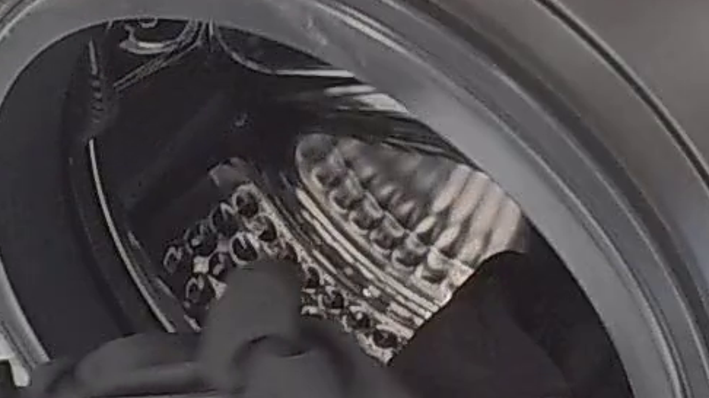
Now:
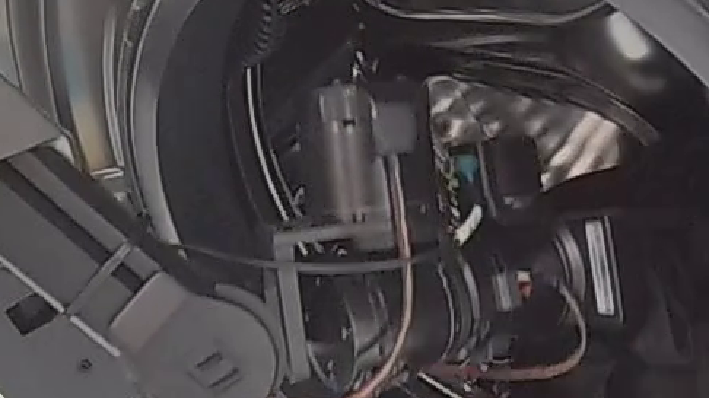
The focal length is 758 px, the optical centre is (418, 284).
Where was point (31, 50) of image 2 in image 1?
out of view
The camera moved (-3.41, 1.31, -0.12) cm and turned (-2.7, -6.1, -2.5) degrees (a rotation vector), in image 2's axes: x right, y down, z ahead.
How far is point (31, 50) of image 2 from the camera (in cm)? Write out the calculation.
Same point in image 1: out of view, so can't triangulate
Depth ≈ 31.3 cm
